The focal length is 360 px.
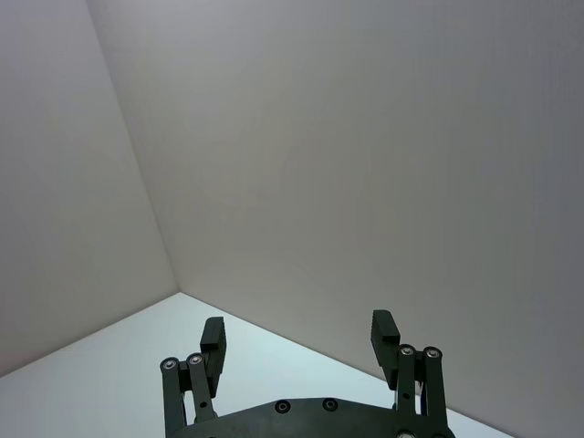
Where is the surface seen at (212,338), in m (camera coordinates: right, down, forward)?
(-0.032, 0.048, 0.147)

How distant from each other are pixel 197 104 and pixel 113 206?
1.170ft

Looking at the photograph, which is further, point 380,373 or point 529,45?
point 380,373

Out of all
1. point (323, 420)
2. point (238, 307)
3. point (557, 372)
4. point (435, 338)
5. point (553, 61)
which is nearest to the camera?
point (323, 420)

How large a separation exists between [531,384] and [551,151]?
0.22 meters

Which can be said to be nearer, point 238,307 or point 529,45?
point 529,45

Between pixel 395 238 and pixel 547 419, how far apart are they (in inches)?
8.54

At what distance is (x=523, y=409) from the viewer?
0.35m

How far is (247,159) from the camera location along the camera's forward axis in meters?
0.55

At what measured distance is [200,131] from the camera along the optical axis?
0.61m

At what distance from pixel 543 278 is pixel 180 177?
0.63 m

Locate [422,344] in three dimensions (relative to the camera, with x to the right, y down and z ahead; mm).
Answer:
(155, 145, 416)

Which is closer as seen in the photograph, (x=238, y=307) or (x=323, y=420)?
(x=323, y=420)

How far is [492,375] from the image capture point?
14.26 inches

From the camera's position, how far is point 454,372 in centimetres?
39.5

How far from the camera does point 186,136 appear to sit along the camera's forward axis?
0.65 metres

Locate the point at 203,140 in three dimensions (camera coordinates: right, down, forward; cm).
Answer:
(-14.8, -13.5, 61.9)

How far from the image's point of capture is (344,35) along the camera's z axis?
35.9 centimetres

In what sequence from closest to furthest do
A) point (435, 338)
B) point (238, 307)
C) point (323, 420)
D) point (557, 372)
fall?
point (323, 420), point (557, 372), point (435, 338), point (238, 307)

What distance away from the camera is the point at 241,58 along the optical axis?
48.0 centimetres

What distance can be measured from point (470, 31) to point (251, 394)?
501mm

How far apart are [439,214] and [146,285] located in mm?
743

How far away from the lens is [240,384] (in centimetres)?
53.9
